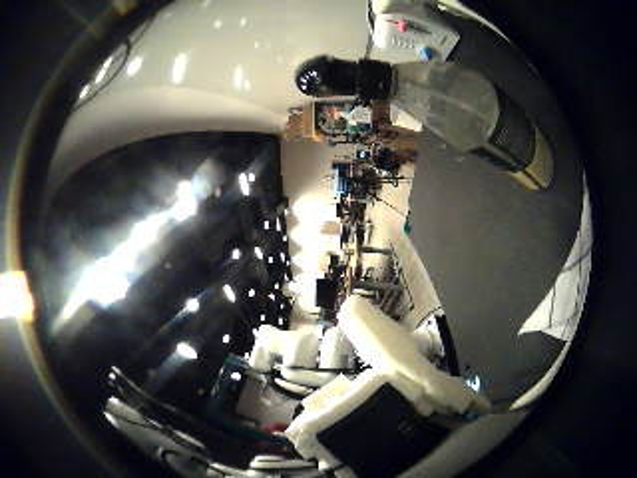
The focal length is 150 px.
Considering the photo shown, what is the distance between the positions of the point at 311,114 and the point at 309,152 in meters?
3.756

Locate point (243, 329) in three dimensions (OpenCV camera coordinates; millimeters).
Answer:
(-2514, 3246, 4397)

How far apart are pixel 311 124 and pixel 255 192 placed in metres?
3.397

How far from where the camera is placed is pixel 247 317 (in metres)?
4.620

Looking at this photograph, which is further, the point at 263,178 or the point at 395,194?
the point at 263,178

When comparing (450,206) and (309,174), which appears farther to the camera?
(309,174)

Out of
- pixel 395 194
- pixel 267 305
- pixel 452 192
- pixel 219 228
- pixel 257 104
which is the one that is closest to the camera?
pixel 452 192

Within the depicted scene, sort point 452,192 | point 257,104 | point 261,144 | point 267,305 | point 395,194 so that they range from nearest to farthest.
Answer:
point 452,192
point 257,104
point 395,194
point 261,144
point 267,305

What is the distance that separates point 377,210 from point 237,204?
3811 millimetres

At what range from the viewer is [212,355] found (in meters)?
2.953

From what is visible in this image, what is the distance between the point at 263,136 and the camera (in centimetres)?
436.0

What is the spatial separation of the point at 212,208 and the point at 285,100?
284.0 centimetres

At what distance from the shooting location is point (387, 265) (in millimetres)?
2700

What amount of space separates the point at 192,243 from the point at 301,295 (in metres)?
6.211

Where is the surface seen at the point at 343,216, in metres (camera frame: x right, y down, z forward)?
(1.003, -0.738, 5.640)

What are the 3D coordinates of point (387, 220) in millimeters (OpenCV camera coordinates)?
(1479, -328, 3008)

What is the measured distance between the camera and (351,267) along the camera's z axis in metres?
2.093

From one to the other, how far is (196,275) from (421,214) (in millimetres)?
3980

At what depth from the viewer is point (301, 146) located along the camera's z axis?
5.086 m

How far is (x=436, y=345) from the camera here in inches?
11.26

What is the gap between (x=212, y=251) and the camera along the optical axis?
10.569 ft

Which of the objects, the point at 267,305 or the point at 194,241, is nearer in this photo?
the point at 194,241

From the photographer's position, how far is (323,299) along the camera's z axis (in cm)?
249.0
